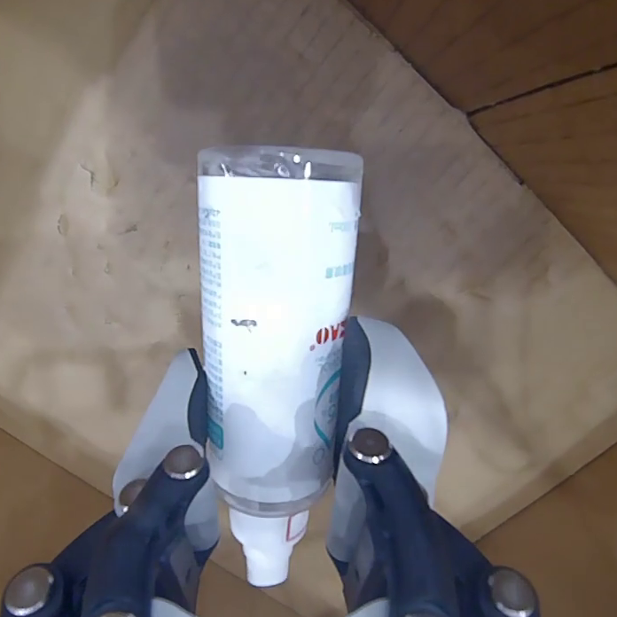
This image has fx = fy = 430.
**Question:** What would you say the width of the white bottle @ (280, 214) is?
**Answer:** 3.3 centimeters

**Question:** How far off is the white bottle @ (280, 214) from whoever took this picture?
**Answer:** 8.5 centimeters

